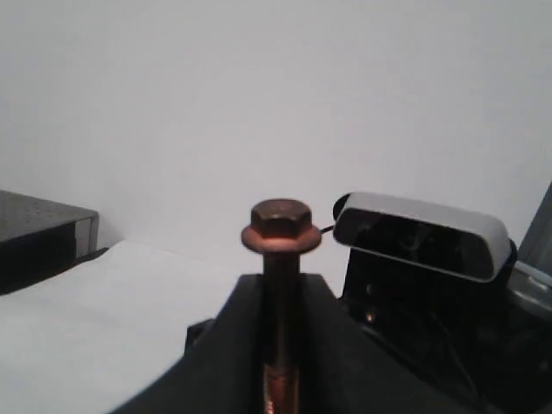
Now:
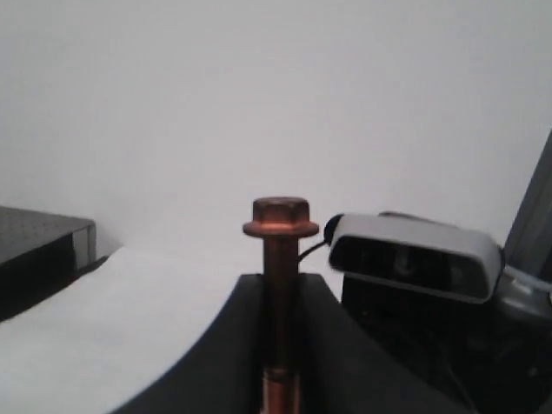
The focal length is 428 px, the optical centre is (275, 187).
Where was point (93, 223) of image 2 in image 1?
[97, 214]
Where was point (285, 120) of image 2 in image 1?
[295, 122]
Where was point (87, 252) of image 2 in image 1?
[88, 241]
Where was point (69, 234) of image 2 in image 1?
[72, 222]
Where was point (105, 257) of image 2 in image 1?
[106, 248]
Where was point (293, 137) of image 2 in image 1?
[302, 140]
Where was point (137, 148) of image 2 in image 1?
[147, 141]
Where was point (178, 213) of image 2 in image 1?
[182, 209]
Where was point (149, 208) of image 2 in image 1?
[154, 202]
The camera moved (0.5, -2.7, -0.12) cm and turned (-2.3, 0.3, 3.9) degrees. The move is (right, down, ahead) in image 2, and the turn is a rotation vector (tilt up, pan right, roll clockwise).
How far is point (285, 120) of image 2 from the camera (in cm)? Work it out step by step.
Match in image 1: (295, 122)
Lens distortion: small
Without the rotation = (295, 122) rotated by (2.3, -0.3, -3.9) degrees = (288, 103)
Disparity in y = 103 − 120 = -17 px
Pixels from centre = 103 − 187 = -84 px
Depth = (focal length × move down − pixels from centre × move ahead) / disparity = (428 × (-2.7) − (-84) × (-0.12)) / (-17) = (-1155.6 − 10.08) / (-17) = -1165.68 / (-17) = 68.6 cm
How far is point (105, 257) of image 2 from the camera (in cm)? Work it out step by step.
Match in image 1: (106, 248)
Lens distortion: small
Without the rotation = (106, 248) rotated by (2.3, -0.3, -3.9) degrees = (108, 242)
Disparity in y = 242 − 257 = -15 px
Pixels from centre = 242 − 187 = 55 px
Depth = (focal length × move down − pixels from centre × move ahead) / disparity = (428 × (-2.7) − 55 × (-0.12)) / (-15) = (-1155.6 − (-6.6)) / (-15) = -1149 / (-15) = 76.6 cm
